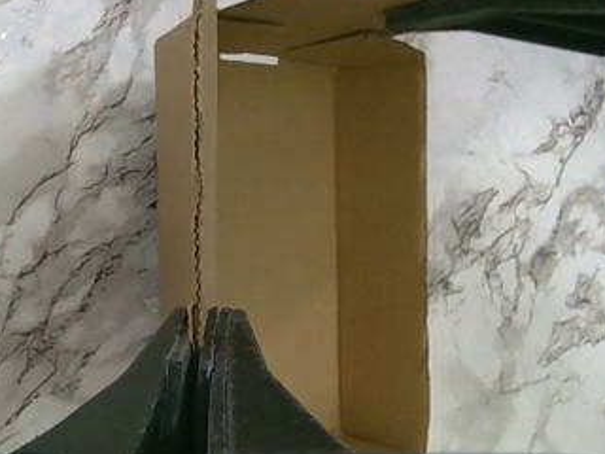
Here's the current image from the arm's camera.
- Tell me whether point 269,411 is closer to the camera than point 498,116.
- yes
- How much more depth does point 65,178 have than point 216,326? Answer in a sentence.
- In this image, point 65,178 is behind point 216,326 by roughly 17.6 cm.
- What's the depth to point 309,50? Answer in a sentence.
- The camera is separated from point 309,50 by 31.2 cm.
- Which is at a greater distance from the camera, point 490,205 or point 69,360? Answer in a sentence.
- When point 490,205 and point 69,360 are compared by camera distance, the farther is point 490,205.
- How far are point 269,411 and point 69,360 from each other? Answer in a sentence.
- The distance of point 269,411 from point 69,360 is about 22.6 cm.
- I'm wondering how far point 309,50 is from point 216,326. Answer in a sentence.
- The distance separating point 216,326 and point 309,50 is roughly 20.6 cm.
